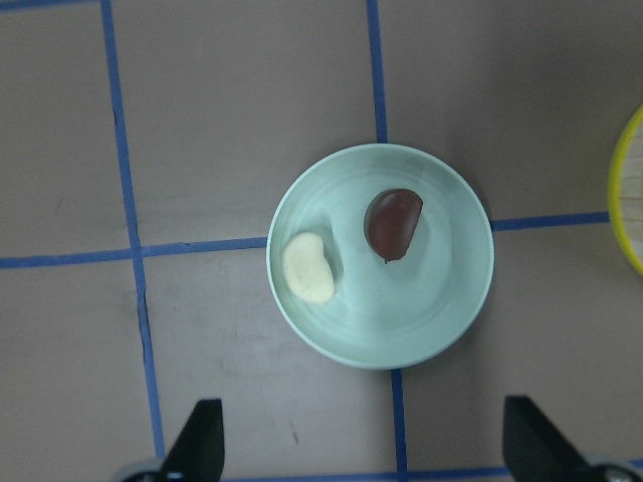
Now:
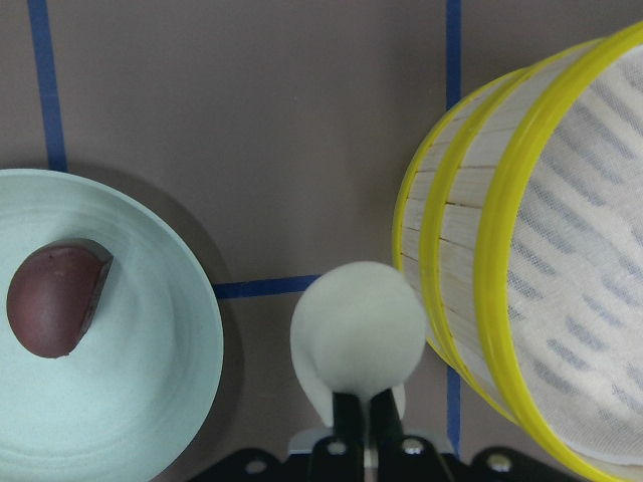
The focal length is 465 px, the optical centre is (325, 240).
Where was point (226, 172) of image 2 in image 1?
[488, 144]
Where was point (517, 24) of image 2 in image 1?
out of view
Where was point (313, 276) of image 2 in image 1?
[547, 216]
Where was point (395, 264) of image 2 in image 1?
[611, 207]
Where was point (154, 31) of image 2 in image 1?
[444, 55]
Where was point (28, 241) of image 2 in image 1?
[364, 192]
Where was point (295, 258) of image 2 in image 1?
[535, 203]
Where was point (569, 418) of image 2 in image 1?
out of view
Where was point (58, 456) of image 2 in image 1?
[375, 334]
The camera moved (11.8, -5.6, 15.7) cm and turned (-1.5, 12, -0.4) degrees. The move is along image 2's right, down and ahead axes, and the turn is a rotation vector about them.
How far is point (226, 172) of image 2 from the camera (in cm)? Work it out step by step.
In image 1: (488, 144)
Lens distortion: small
With the camera's turn undone = (488, 144) rotated by (1.5, -12, 0.4) degrees = (386, 137)
Parallax in x = 386 - 226 = 160 px
Pixels from centre = 386 - 325 = 61 px
Depth = (focal length × move right - pixels from centre × move ahead) / parallax = (465 × 11.8 - 61 × 15.7) / 160 = (5487 - 957.7) / 160 = 4529.3 / 160 = 28.3 cm
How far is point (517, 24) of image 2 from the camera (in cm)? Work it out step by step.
In image 1: out of view, so can't triangulate
Estimated depth ≈ 29.8 cm
